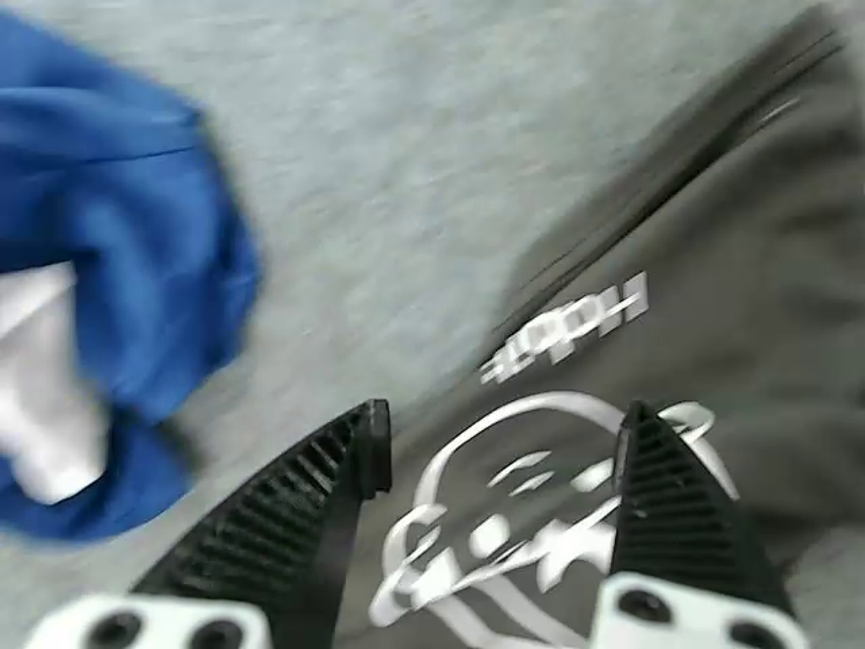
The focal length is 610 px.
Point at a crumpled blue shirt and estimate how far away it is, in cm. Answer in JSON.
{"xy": [123, 203], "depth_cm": 24.8}
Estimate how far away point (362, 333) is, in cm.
26.8
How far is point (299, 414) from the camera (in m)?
0.28
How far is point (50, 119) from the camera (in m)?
0.24
